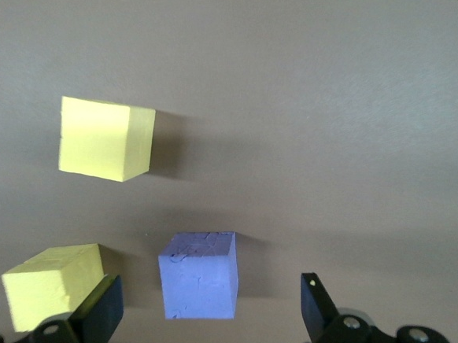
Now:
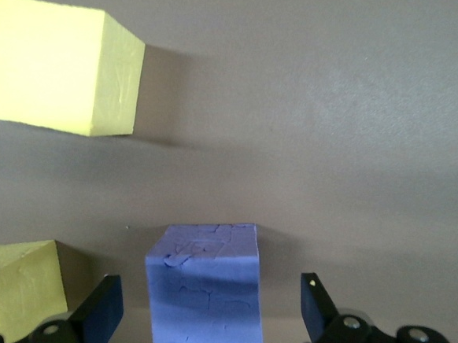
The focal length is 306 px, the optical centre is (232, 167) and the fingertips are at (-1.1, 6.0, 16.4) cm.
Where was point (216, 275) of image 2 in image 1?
[202, 267]
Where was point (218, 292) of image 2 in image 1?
[204, 278]
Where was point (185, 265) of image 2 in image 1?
[183, 261]
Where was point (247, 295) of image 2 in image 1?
[222, 280]
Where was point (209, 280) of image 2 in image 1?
[198, 270]
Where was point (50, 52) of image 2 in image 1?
[98, 131]
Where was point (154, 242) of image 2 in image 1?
[164, 245]
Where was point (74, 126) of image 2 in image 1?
[112, 176]
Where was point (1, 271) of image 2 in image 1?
[68, 264]
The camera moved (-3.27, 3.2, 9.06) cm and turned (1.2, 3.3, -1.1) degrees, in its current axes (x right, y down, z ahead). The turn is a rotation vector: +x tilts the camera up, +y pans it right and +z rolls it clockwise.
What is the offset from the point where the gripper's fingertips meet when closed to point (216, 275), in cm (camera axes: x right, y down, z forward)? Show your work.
Match in image 1: (202, 267)
Lens distortion: small
With the camera's turn undone = (202, 267) rotated by (-1.2, -3.3, 1.1) degrees = (182, 274)
Parallax in x = 182 − 216 = -34 px
Pixels from centre = 182 − 232 = -50 px
Depth = (focal length × move right − pixels from centre × move ahead) / parallax = (306 × (-3.27) − (-50) × 9.06) / (-34) = (-1000.62 − (-453)) / (-34) = -547.62 / (-34) = 16.1 cm
Right of the camera = (x − centre x) × depth / focal length = (216 − 232) × 16.1 / 306 = -0.8 cm
Down from the camera = (y − centre y) × depth / focal length = (275 − 167) × 16.1 / 306 = 5.7 cm
From the fingertips = (right, down, depth) − fingertips = (-0.8, 5.7, 16.1) − (-1.1, 6.0, 16.4) = (0.3, -0.3, -0.3) cm
Is that point where the fingertips would close? yes
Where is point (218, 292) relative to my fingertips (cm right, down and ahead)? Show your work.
Match in image 1: (204, 278)
Lens distortion: small
With the camera's turn undone = (204, 278) rotated by (-1.2, -3.3, 1.1) degrees = (184, 285)
Parallax in x = 184 − 218 = -34 px
Pixels from centre = 184 − 232 = -48 px
Depth = (focal length × move right − pixels from centre × move ahead) / parallax = (306 × (-3.27) − (-48) × 9.06) / (-34) = (-1000.62 − (-434.88)) / (-34) = -565.74 / (-34) = 16.6 cm
Right of the camera = (x − centre x) × depth / focal length = (218 − 232) × 16.6 / 306 = -0.8 cm
Down from the camera = (y − centre y) × depth / focal length = (292 − 167) × 16.6 / 306 = 6.8 cm
From the fingertips = (right, down, depth) − fingertips = (-0.8, 6.8, 16.6) − (-1.1, 6.0, 16.4) = (0.3, 0.8, 0.2) cm
Is that point where the fingertips would close? yes
